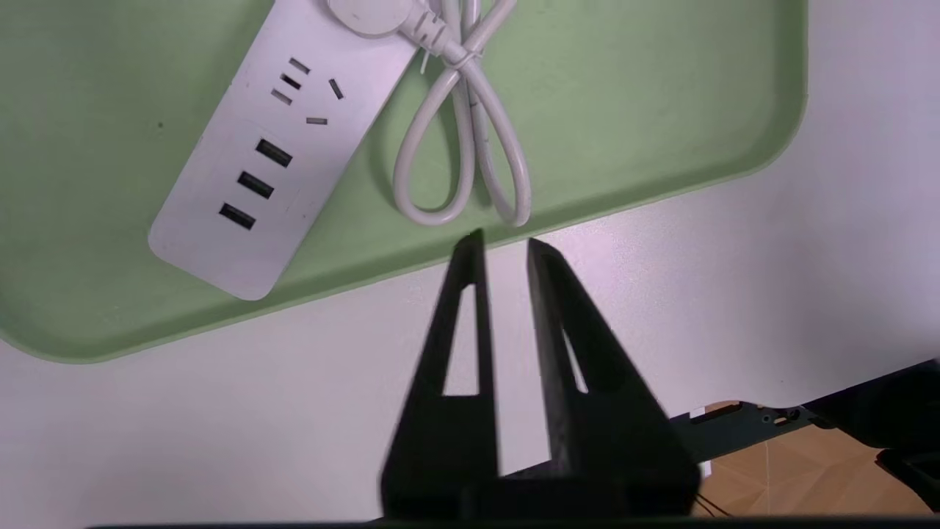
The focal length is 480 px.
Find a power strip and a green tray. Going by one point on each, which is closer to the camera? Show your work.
Power strip: at (318, 76), depth ~ 17.3 cm
Green tray: at (651, 87), depth ~ 22.7 cm
Compare the depths: 17.3 < 22.7
Answer: power strip
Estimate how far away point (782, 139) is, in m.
0.24
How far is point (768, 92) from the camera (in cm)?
24.0
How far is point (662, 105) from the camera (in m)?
0.23
